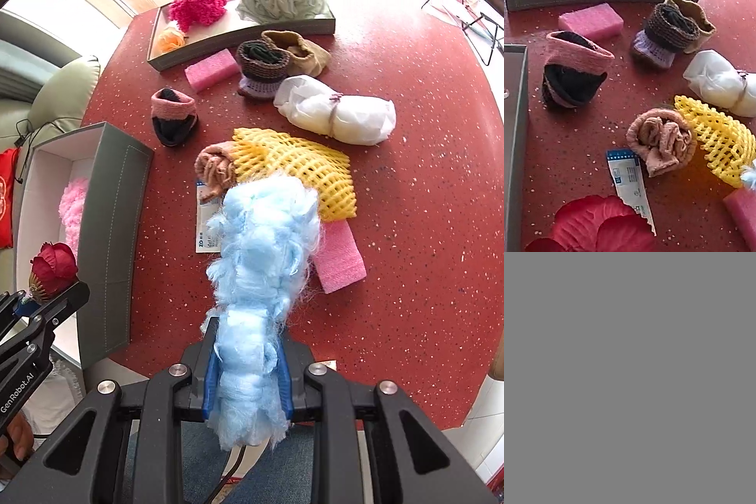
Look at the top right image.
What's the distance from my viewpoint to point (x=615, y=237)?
0.083 meters

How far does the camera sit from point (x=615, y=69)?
0.330 meters

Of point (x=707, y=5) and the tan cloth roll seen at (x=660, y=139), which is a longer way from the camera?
point (x=707, y=5)

